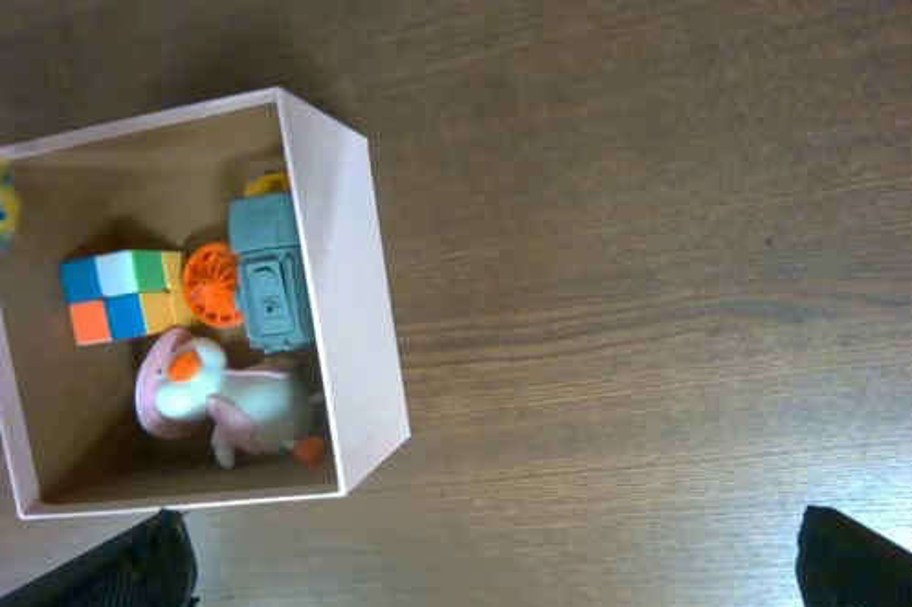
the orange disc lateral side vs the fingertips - left
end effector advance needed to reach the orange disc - 26.5cm
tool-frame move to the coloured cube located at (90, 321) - left 23.0cm; down 6.9cm; forward 24.4cm
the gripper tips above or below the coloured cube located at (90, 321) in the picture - below
